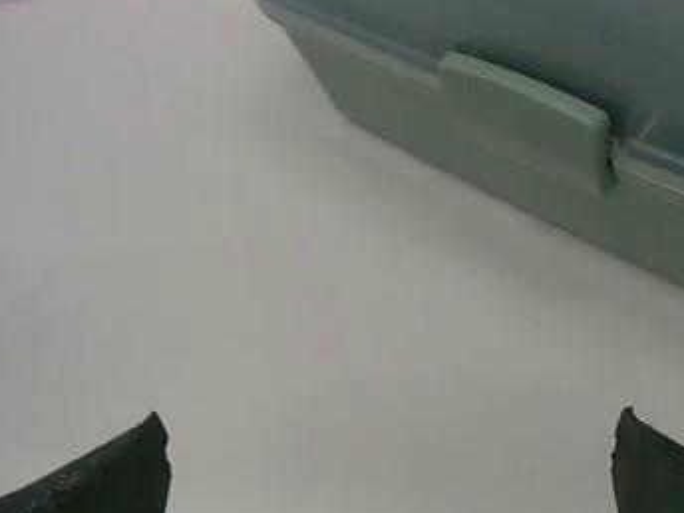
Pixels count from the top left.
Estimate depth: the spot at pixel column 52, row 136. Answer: 65.9 cm, roughly.
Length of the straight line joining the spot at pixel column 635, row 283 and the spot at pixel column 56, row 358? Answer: 37.0 cm or so.
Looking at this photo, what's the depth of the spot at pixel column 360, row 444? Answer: It's about 42.1 cm away.
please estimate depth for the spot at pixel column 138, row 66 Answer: The camera is 67.2 cm from the spot at pixel column 138, row 66.
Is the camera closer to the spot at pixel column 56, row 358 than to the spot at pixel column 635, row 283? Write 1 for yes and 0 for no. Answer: 0
